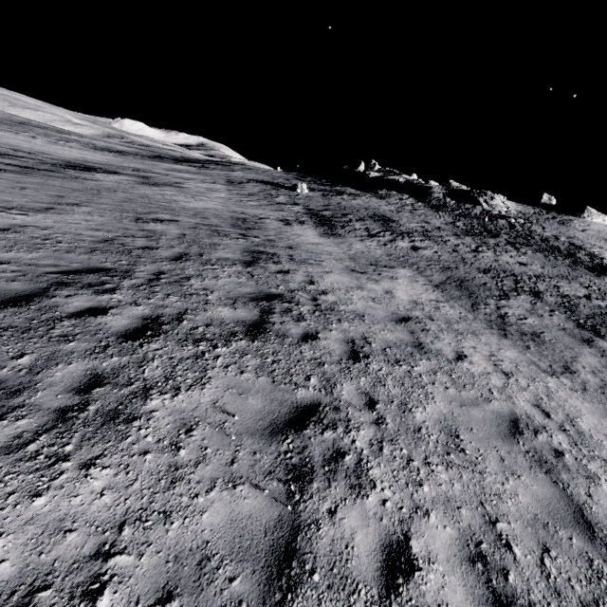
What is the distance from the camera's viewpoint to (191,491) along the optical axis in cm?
312

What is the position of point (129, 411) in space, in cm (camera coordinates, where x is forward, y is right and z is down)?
(375, -215, 133)

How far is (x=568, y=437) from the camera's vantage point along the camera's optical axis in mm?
5734

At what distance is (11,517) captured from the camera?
2531 mm

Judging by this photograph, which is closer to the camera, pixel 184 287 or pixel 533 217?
pixel 184 287

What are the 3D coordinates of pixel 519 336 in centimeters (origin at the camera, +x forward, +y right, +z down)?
(1088, 773, 117)

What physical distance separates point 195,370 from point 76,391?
1.49 meters

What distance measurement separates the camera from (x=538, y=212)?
4453cm

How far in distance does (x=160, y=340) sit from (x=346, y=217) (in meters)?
22.5

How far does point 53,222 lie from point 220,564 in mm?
10325

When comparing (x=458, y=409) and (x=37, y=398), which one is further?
(x=458, y=409)

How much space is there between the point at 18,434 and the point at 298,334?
4.52 meters

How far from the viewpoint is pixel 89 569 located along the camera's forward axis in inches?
94.2

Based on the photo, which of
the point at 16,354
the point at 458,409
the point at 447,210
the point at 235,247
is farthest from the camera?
the point at 447,210

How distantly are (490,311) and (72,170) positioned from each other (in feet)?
76.3

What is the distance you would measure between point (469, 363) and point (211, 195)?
20614 millimetres

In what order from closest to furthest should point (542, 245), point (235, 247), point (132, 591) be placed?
point (132, 591), point (235, 247), point (542, 245)

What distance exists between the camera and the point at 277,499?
3279 mm

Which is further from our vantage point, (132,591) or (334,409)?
(334,409)

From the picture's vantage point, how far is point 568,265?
2361 centimetres

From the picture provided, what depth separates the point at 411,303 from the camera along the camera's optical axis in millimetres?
11031

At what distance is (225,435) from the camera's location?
3.82 meters

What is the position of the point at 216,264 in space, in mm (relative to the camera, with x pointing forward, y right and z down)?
(9125, -2609, -1183)
